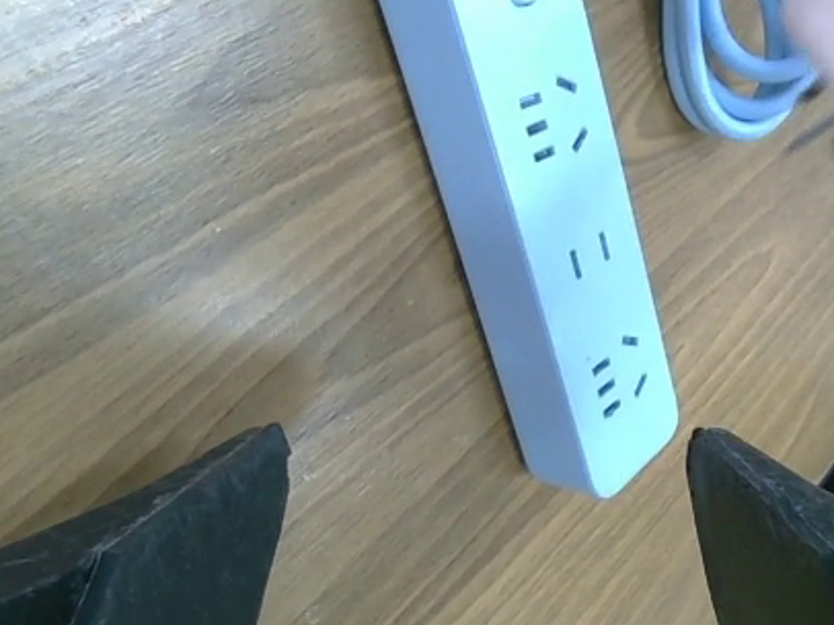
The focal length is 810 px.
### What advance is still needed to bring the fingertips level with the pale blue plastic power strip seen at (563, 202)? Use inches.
2.8

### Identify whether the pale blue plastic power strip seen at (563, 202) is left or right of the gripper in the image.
right

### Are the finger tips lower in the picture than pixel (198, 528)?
no

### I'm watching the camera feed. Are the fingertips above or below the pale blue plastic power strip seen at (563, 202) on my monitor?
below

